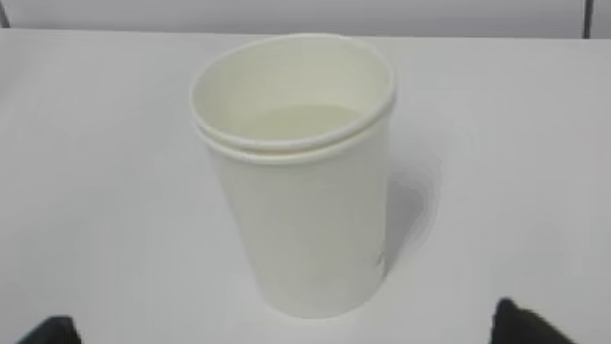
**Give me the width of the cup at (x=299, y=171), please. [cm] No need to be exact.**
6 cm

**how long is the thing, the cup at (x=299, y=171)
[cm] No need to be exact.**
11 cm

